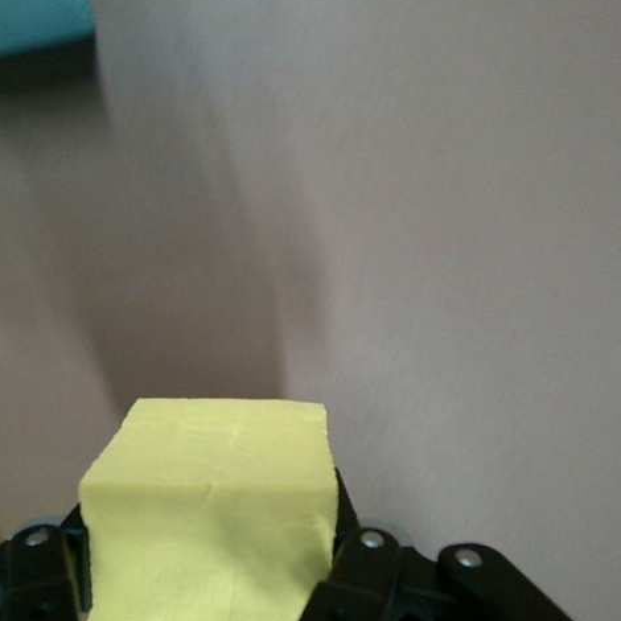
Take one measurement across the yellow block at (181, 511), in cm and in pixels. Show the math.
Real size ~ 6.0 cm
Opposite edges: (82, 511), (336, 511)
Size in pixels = 336 - 82 = 254 px
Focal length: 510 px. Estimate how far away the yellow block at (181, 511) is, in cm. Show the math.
Distance = focal length * real size / size in pixels = 510 * 6.0 / 254 = 12.0 cm
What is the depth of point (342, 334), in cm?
21.3
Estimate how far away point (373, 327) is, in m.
0.212
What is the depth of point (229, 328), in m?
0.214
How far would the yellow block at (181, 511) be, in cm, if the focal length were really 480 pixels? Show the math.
Distance = focal length * real size / size in pixels = 480 * 6.0 / 254 = 11.3 cm
